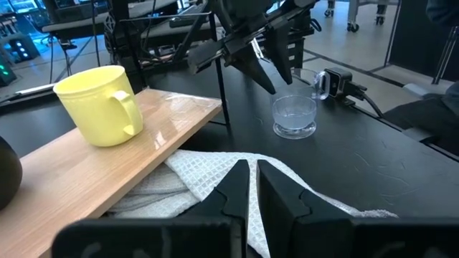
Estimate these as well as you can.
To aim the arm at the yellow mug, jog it 164 mm left and 7 mm up.
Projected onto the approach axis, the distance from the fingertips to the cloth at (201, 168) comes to 158 mm.
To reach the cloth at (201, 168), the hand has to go left.
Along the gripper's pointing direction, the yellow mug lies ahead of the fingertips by 162 mm.
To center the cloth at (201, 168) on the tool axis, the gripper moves 47 mm left and 87 mm down.
